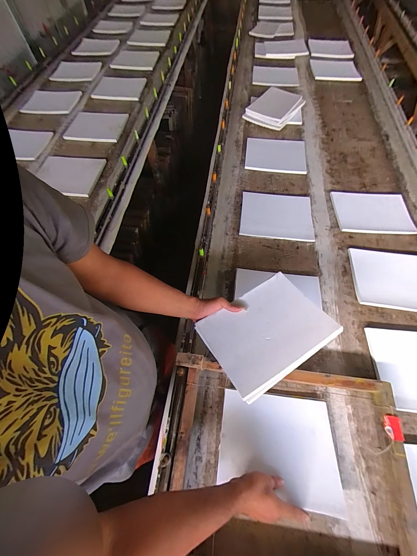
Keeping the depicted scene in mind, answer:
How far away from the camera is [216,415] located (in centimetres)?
59.2

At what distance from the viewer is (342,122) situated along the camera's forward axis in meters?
1.142

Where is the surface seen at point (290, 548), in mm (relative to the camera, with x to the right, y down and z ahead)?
(166, 545, 473)

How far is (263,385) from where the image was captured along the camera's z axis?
0.495 metres

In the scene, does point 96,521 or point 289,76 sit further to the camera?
point 289,76

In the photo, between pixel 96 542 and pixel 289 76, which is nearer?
pixel 96 542

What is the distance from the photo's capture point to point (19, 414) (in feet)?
0.745

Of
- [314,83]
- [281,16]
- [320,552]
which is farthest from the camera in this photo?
[281,16]

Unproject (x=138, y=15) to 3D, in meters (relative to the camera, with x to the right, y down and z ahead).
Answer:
(-0.442, -1.649, 1.472)

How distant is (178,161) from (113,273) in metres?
1.346

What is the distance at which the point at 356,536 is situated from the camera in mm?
490

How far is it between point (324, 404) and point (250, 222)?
0.613 m

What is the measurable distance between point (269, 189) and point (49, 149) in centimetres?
96.3

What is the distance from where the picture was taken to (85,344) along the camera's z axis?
0.336m

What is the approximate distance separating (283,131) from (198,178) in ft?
1.950

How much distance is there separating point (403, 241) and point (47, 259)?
41.28 inches

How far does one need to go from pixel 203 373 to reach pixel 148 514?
1.024ft

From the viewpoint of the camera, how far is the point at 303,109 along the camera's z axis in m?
1.165

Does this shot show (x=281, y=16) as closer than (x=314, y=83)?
No

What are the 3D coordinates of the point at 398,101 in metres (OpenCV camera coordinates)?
(0.918, -0.854, 1.132)

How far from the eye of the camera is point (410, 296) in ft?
2.383

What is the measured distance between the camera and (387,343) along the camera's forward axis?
659 mm

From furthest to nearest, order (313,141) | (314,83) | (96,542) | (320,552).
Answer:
(314,83), (313,141), (320,552), (96,542)
